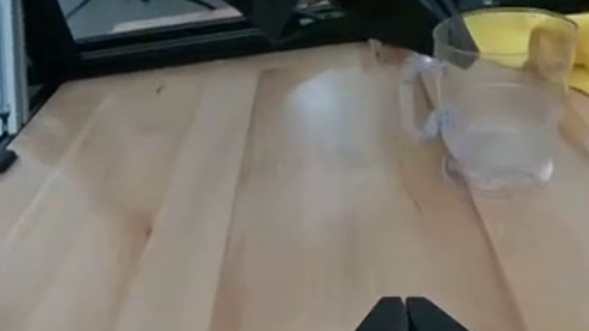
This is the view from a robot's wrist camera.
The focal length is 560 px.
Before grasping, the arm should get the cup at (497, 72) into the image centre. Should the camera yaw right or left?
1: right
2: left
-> 1
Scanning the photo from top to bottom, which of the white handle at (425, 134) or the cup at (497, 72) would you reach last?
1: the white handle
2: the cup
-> 1
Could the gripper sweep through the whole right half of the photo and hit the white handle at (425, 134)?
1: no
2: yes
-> 2
